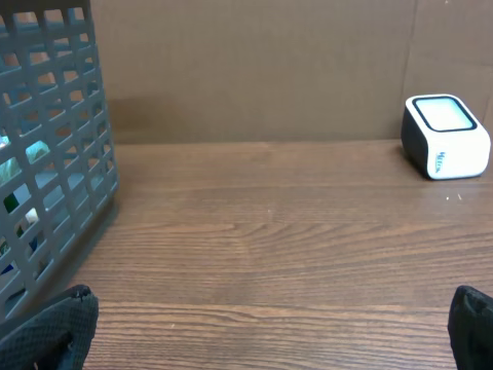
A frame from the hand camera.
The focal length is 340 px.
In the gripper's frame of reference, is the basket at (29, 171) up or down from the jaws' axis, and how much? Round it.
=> down: 3 cm
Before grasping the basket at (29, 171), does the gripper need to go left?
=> yes
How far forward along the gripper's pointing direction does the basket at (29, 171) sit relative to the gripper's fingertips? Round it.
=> approx. 17 cm
